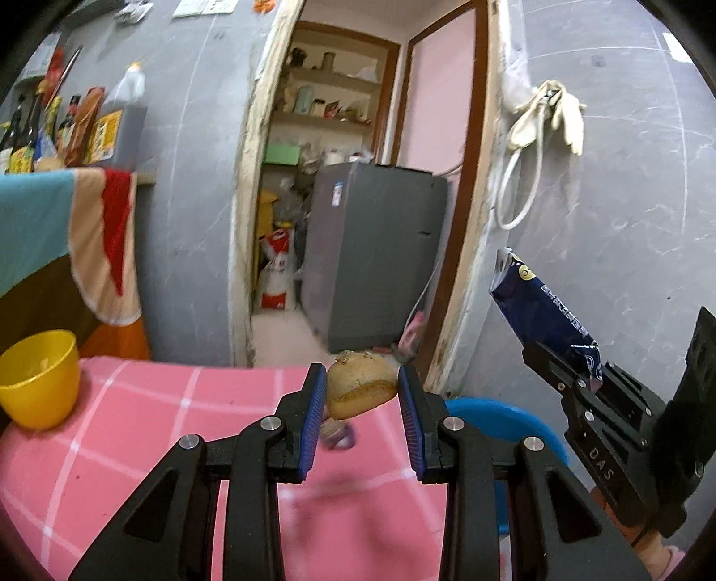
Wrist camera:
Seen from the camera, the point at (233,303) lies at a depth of 25.4 inches.
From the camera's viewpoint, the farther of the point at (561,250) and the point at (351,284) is the point at (351,284).
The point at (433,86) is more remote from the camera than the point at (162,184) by 28.9 inches.
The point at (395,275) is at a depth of 47.5 inches.
